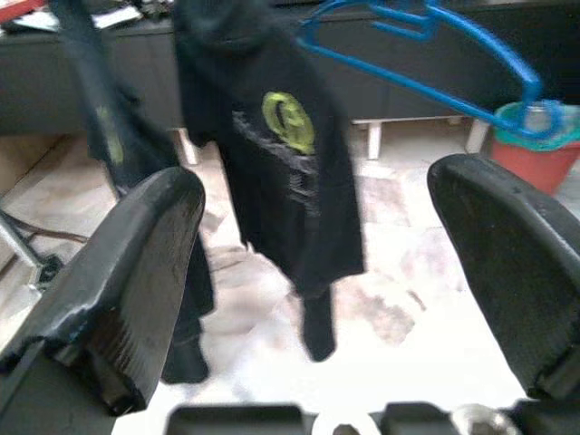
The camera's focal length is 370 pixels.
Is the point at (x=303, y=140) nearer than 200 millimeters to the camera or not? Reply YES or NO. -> NO
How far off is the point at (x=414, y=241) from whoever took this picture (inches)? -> 43.4 inches
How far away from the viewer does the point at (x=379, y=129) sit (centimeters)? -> 132.2 centimeters
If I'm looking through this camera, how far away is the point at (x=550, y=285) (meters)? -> 0.062 meters
